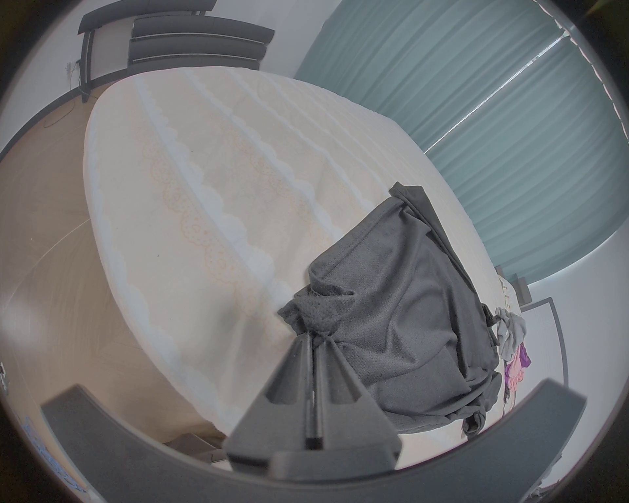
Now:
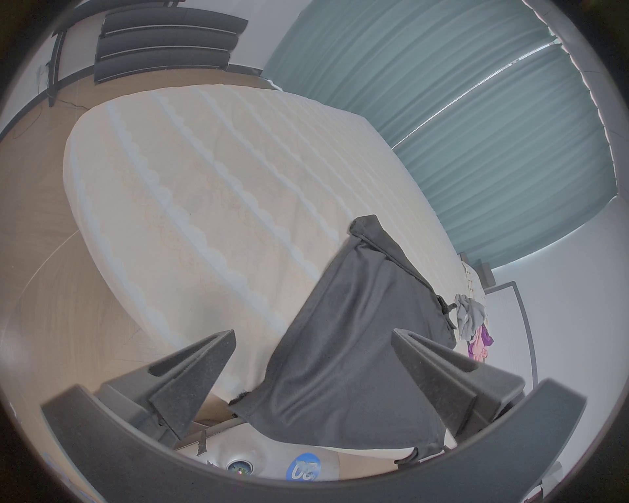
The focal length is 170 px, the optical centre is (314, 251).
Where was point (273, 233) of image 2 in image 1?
[292, 186]
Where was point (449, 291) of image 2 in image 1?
[490, 303]
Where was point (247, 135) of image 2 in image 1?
[271, 103]
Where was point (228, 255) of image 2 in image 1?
[227, 197]
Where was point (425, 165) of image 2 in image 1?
[458, 171]
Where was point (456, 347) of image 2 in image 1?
[496, 368]
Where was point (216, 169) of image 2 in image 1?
[233, 121]
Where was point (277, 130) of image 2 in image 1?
[304, 106]
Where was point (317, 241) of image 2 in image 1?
[349, 208]
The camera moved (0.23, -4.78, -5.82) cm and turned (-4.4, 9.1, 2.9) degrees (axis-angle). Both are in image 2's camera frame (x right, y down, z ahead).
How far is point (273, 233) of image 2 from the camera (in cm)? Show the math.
Match in image 1: (292, 186)
Lens distortion: small
With the camera's turn undone = (292, 186) rotated by (4.4, -9.1, -2.9) degrees = (259, 170)
Disparity in y = 170 − 233 = -63 px
Pixels from centre = 170 − 251 = -81 px
Depth = (focal length × move down − pixels from centre × move ahead) ÷ disparity = (170 × (-4.78) − (-81) × (-5.82)) ÷ (-63) = (-812.6 − 471.42) ÷ (-63) = -1284.02 ÷ (-63) = 20.4 cm
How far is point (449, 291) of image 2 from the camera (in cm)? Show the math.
Match in image 1: (490, 303)
Lens distortion: too large to triangulate
Estimated depth ≈ 61.6 cm
